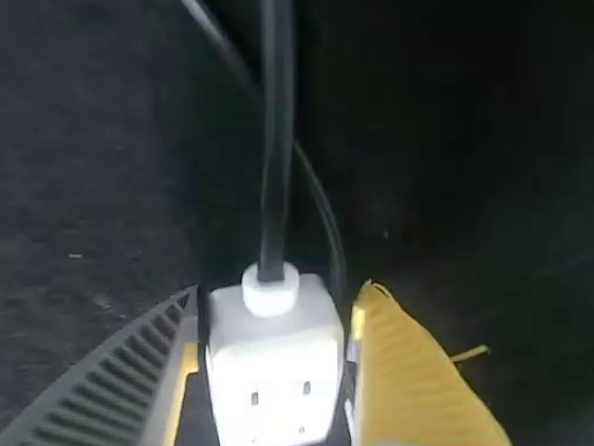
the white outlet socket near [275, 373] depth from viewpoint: 4.4 inches
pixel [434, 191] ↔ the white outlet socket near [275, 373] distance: 2.0 inches
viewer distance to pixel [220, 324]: 4.3 inches
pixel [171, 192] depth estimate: 3.9 inches
